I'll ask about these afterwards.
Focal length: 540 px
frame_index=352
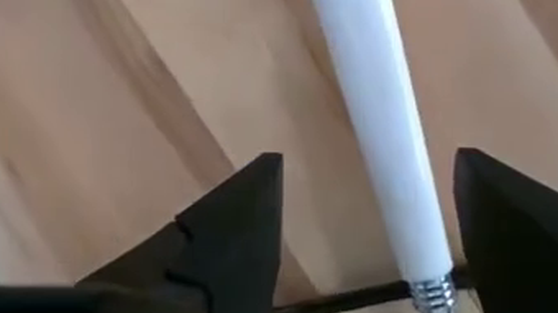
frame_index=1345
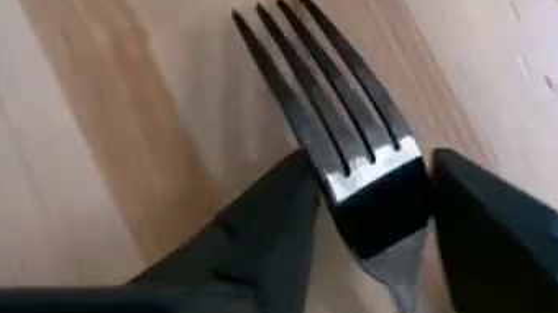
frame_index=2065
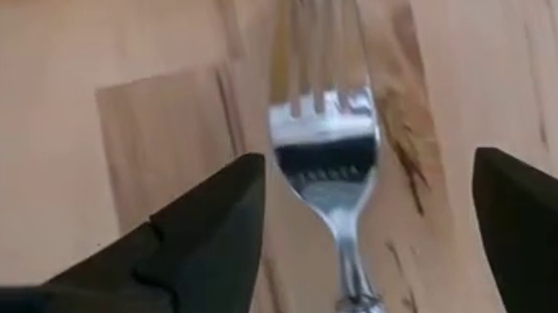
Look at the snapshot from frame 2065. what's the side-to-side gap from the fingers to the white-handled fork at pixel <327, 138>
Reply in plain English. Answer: 0.4 in to the left, approximately.
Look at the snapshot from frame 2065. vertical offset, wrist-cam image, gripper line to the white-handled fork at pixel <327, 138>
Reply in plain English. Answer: Jog 0.2 in up.
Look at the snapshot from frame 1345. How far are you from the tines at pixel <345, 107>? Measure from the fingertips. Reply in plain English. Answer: Estimated at 0.8 in.
